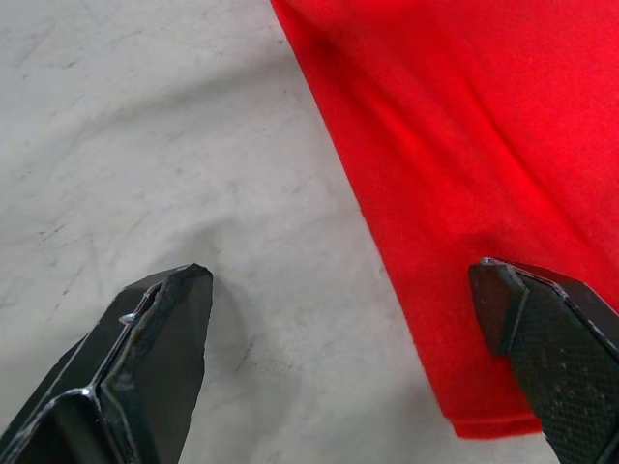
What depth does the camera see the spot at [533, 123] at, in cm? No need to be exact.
12 centimetres
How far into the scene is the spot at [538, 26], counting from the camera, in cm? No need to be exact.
13 centimetres
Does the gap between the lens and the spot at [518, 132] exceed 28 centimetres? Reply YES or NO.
NO
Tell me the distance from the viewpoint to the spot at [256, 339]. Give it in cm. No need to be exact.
10 centimetres
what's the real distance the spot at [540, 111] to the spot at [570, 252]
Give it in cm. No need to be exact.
5 centimetres
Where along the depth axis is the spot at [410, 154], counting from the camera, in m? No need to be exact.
0.11 metres
